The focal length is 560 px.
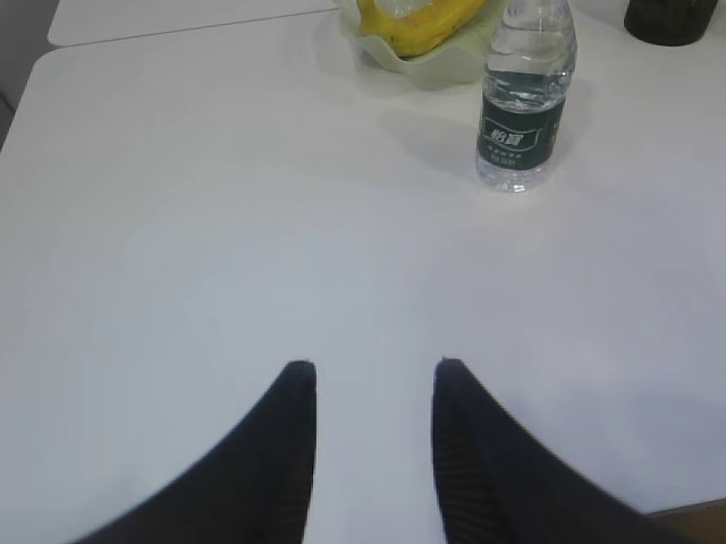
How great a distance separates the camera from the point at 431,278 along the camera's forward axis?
407mm

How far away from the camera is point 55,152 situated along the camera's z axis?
20.68 inches

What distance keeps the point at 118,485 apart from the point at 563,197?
1.220 feet

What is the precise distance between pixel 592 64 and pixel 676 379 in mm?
337

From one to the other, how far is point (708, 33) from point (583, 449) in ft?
1.551

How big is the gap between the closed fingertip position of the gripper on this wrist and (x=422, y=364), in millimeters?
251

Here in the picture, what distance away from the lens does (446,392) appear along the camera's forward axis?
0.102 meters

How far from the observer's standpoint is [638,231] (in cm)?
41.9

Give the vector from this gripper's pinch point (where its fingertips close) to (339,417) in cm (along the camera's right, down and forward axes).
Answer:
(-1.8, 6.7, 22.8)

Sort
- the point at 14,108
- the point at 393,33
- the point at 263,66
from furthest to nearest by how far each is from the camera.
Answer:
the point at 14,108
the point at 263,66
the point at 393,33

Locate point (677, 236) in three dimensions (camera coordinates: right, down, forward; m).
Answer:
(0.231, -0.013, 0.414)

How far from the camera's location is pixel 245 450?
82 millimetres

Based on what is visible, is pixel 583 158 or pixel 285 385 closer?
pixel 285 385

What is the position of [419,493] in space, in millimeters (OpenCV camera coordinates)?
(31, 136, 318)

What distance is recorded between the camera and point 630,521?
6.5 cm

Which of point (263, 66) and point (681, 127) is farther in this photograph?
point (263, 66)

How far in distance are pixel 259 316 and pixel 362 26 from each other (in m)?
0.299

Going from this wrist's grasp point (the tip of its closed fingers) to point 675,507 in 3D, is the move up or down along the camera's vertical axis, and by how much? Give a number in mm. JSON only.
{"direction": "down", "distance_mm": 103}

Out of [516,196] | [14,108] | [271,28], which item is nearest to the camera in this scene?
[516,196]

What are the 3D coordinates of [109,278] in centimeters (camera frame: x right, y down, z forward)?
(-19.4, 1.9, 42.8)

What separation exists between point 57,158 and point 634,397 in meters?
0.513

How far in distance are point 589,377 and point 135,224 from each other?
0.361 metres

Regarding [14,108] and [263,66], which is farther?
[14,108]

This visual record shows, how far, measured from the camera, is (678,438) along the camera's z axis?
1.072 ft

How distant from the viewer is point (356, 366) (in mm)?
368

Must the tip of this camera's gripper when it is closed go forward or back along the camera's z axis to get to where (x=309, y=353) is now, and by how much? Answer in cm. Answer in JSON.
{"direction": "forward", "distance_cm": 25.7}

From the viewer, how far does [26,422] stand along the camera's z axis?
362 mm
